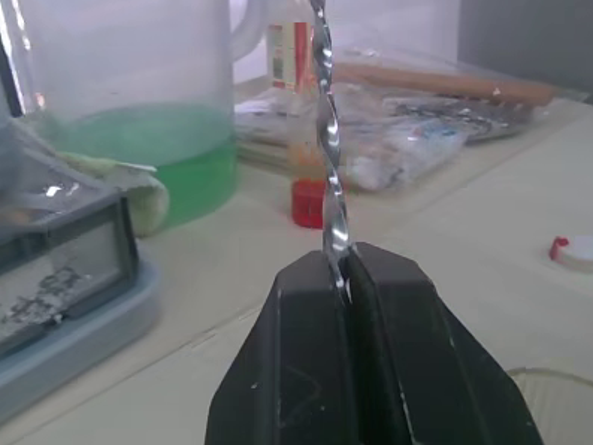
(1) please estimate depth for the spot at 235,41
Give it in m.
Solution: 0.468 m or so.
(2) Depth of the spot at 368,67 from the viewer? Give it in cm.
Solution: Maybe 71.1 cm.
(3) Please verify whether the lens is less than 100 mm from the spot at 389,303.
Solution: Yes.
